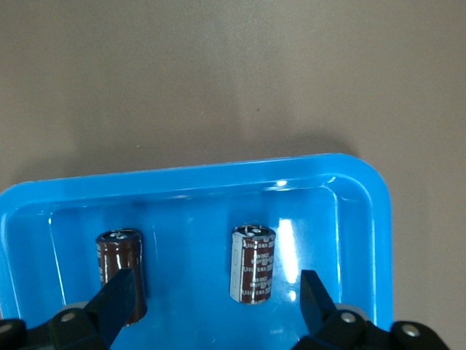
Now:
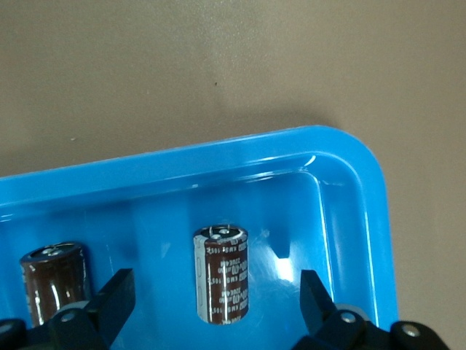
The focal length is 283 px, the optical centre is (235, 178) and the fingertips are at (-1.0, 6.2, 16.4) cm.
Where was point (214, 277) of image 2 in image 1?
[247, 266]
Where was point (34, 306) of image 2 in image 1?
[104, 277]
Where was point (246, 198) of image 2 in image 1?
[276, 204]
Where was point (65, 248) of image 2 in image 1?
[128, 233]
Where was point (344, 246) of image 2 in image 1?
[353, 250]
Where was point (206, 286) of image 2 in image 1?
[240, 272]
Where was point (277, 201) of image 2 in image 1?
[300, 209]
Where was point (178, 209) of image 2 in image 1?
[219, 209]
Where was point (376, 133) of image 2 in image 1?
[387, 159]
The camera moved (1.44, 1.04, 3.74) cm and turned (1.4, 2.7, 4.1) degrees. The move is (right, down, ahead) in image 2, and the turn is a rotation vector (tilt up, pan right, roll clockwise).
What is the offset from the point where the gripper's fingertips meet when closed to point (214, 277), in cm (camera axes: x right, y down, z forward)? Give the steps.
Same point in image 1: (247, 266)
Lens distortion: small
Corrected for the turn = (247, 266) rotated by (-1.4, -2.7, -4.1) degrees = (240, 273)
Disparity in x = 240 − 214 = 26 px
Pixels from centre = 240 − 235 = 5 px
Depth = (focal length × move right − pixels from centre × move ahead) ÷ disparity = (283 × 1.44 − 5 × 3.74) ÷ 26 = (407.52 − 18.7) ÷ 26 = 388.82 ÷ 26 = 15.0 cm
Right of the camera = (x − centre x) × depth ÷ focal length = (214 − 235) × 15.0 ÷ 283 = -1.1 cm
Down from the camera = (y − centre y) × depth ÷ focal length = (277 − 178) × 15.0 ÷ 283 = 5.2 cm
From the fingertips = (right, down, depth) − fingertips = (-1.1, 5.2, 15.0) − (-1.0, 6.2, 16.4) = (-0.1, -1.0, -1.4) cm
Between the fingers? maybe
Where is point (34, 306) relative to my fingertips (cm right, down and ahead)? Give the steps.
Same point in image 1: (104, 277)
Lens distortion: small
Corrected for the turn = (104, 277) rotated by (-1.4, -2.7, -4.1) degrees = (94, 297)
Disparity in x = 94 − 34 = 60 px
Pixels from centre = 94 − 235 = -141 px
Depth = (focal length × move right − pixels from centre × move ahead) ÷ disparity = (283 × 1.44 − (-141) × 3.74) ÷ 60 = (407.52 − (-527.34)) ÷ 60 = 934.86 ÷ 60 = 15.6 cm
Right of the camera ≈ -11.2 cm
Down from the camera ≈ 7.2 cm
From the fingertips = (right, down, depth) − fingertips = (-11.2, 7.2, 15.6) − (-1.0, 6.2, 16.4) = (-10.2, 1.0, -0.8) cm
Between the fingers? no
